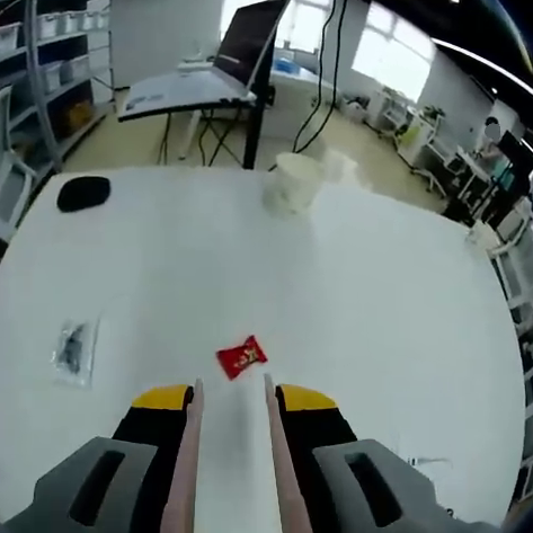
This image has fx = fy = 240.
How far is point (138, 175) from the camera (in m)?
0.369
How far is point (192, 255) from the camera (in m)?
0.290
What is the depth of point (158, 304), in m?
0.250
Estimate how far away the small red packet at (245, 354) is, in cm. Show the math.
Physical size ~ 4.1 cm
Edges: (222, 367), (259, 348)
Size in pixels = sqrt((259 - 222)**2 + (367 - 348)**2) = 42 px
Depth = focal length * physical size / size in pixels = 240 * 4.1 / 42 = 23.4 cm
